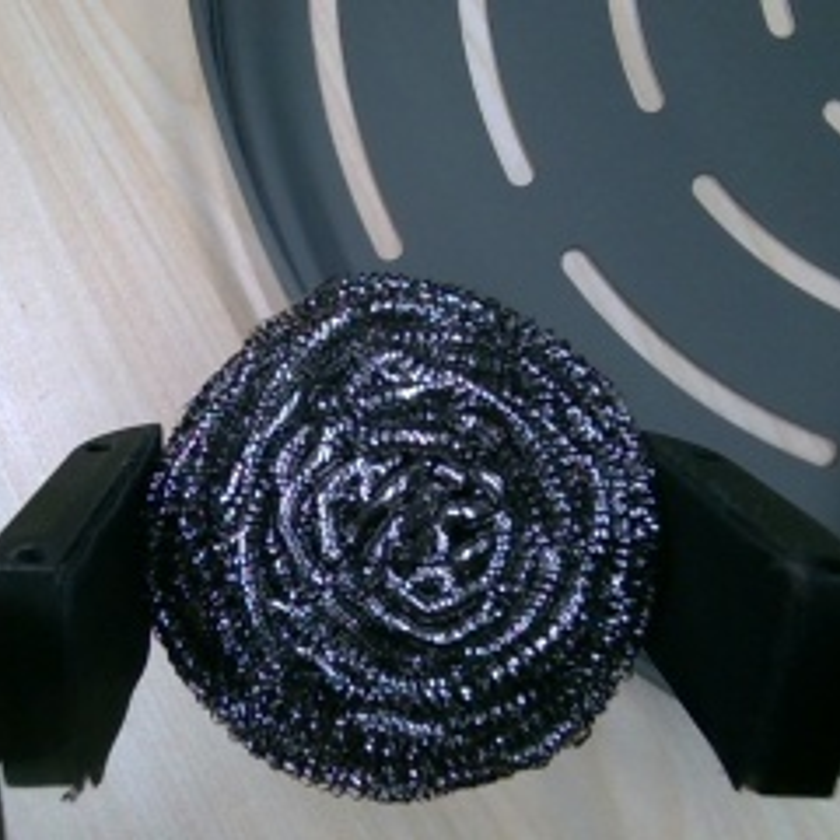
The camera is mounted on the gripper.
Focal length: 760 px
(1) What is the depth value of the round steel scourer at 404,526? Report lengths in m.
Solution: ~0.067 m
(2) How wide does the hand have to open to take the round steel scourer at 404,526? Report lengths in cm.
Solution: ~4.8 cm
